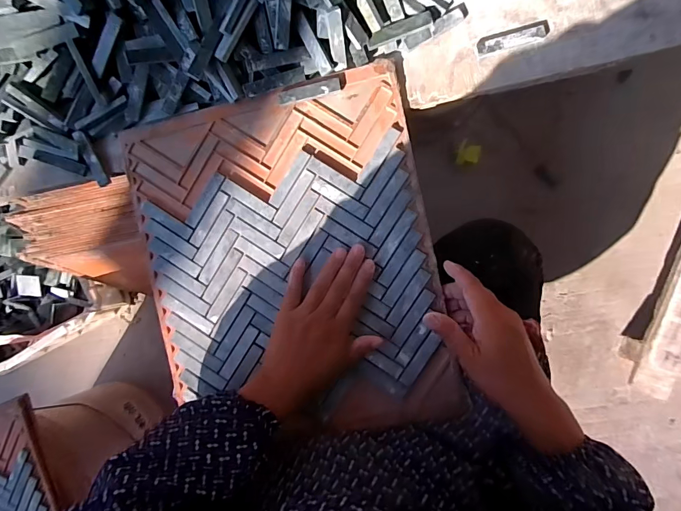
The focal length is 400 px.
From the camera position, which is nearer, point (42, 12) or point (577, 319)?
point (42, 12)

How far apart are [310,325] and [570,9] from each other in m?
0.39

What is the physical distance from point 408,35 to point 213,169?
0.24m

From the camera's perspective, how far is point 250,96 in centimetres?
39.5

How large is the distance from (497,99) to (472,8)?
472 mm

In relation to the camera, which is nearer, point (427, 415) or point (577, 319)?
point (427, 415)

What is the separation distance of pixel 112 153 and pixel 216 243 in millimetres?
149

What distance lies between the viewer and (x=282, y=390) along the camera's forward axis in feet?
1.20

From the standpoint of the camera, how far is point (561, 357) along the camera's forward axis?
80.2cm

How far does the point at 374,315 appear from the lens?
0.41 metres

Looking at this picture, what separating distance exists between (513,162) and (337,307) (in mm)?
624

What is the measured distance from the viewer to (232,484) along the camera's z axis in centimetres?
32.5

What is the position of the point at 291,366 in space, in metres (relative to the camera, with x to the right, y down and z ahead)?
(-0.047, 0.106, 0.372)

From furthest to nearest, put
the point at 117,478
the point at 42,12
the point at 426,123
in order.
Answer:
the point at 426,123 > the point at 42,12 > the point at 117,478

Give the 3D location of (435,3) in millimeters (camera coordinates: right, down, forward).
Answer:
(90, -242, 388)

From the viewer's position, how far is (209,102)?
0.40m

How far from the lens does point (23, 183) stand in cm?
41.3

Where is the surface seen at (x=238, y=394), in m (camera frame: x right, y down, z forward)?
(-0.095, 0.129, 0.361)

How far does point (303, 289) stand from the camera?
15.91 inches

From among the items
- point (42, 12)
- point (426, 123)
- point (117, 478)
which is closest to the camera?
point (117, 478)

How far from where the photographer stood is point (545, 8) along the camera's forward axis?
39.0cm

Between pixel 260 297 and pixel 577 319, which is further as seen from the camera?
pixel 577 319

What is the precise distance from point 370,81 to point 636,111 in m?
0.71
